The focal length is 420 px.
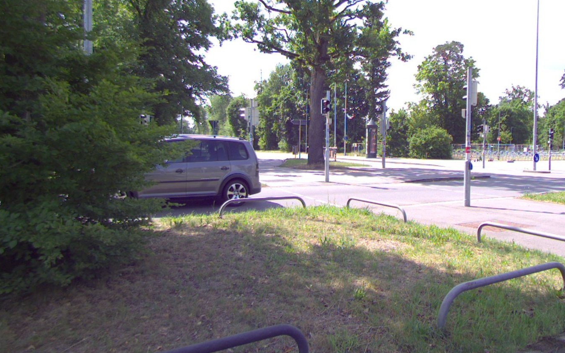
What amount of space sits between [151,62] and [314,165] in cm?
1593

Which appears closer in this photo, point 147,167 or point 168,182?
point 147,167

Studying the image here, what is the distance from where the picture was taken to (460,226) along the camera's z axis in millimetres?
7236

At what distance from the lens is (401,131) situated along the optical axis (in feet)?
187

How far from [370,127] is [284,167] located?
3602cm

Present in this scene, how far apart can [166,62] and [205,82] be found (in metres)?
3.08

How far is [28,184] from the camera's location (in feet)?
12.2

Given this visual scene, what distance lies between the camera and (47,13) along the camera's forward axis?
3.78 m

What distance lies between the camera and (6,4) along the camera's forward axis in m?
3.66

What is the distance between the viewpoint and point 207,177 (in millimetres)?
9923

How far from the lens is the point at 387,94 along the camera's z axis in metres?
68.2

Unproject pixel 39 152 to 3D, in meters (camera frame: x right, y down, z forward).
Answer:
(-1.95, -0.20, 3.53)

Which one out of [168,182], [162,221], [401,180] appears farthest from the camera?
[401,180]

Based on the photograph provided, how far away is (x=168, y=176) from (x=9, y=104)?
18.3 feet

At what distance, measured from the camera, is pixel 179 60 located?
34.1 meters

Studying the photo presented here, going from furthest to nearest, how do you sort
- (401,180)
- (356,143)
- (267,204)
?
(356,143) → (401,180) → (267,204)

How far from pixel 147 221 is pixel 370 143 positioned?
170 feet

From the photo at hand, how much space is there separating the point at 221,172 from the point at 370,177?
28.3 feet

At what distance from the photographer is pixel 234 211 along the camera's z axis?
8.50 metres

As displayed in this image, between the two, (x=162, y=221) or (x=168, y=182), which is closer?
(x=162, y=221)

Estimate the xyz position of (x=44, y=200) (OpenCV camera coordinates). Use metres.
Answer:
(-1.94, 0.18, 3.63)

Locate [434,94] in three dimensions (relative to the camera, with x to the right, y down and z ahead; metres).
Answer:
(29.32, -15.11, 76.97)

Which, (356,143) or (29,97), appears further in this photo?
(356,143)
